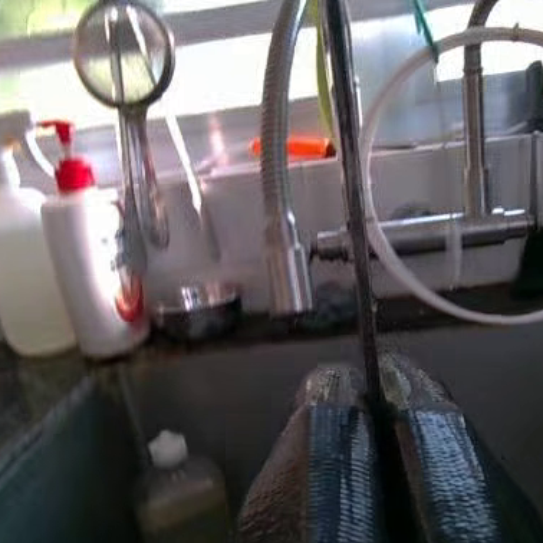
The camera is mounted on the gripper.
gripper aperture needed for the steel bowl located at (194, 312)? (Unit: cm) 7.7 cm
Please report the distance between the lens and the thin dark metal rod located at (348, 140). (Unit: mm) 86 mm
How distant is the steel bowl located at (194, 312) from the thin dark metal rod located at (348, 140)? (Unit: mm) 418 mm
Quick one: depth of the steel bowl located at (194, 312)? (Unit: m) 0.489 m
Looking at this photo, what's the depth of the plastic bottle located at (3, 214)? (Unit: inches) 18.3 in
